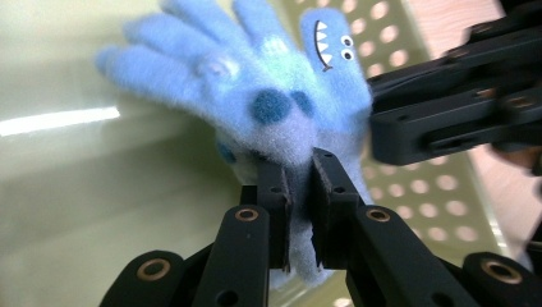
(1) Between the surface at column 68, row 209 and the surface at column 520, row 145, which is nearer the lens?
A. the surface at column 520, row 145
B. the surface at column 68, row 209
Solution: A
(2) quick q: the glove near column 269, row 102 under 5 cm from the cam?
A. No
B. Yes
Solution: A
(3) The surface at column 357, row 224 vs the surface at column 229, row 31, which is nearer the lens?
A. the surface at column 229, row 31
B. the surface at column 357, row 224
Solution: B
